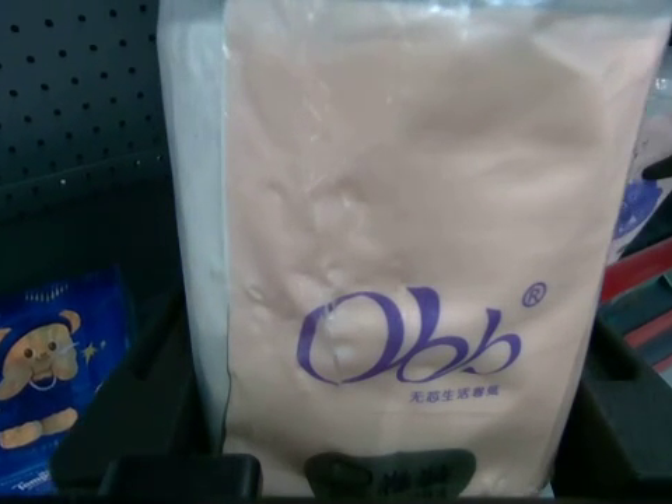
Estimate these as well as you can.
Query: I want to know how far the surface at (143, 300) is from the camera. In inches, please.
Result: It's 16.9 in away.
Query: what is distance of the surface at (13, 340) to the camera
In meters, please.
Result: That's 0.330 m.
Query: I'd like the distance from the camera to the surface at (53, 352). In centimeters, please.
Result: I'd say 32.6 cm.
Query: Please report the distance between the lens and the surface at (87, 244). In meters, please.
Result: 0.469 m or so.
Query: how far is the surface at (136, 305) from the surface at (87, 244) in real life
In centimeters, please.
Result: The distance is about 10.2 cm.
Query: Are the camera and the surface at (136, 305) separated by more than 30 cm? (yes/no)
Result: yes
